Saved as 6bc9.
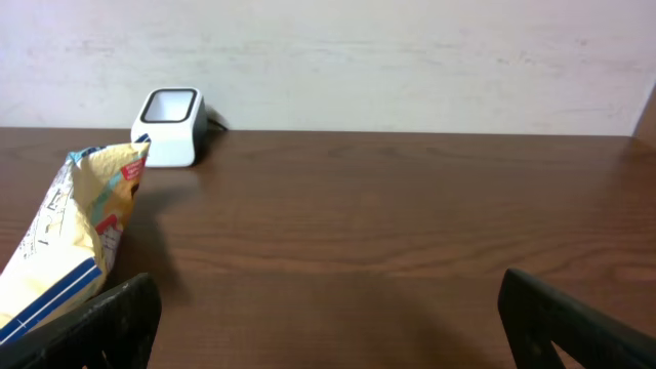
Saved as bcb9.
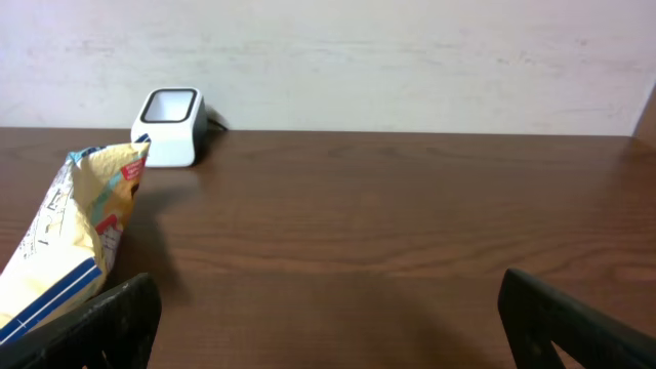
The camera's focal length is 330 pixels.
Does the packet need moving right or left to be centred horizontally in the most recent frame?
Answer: right
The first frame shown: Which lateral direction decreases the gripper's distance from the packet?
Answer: left
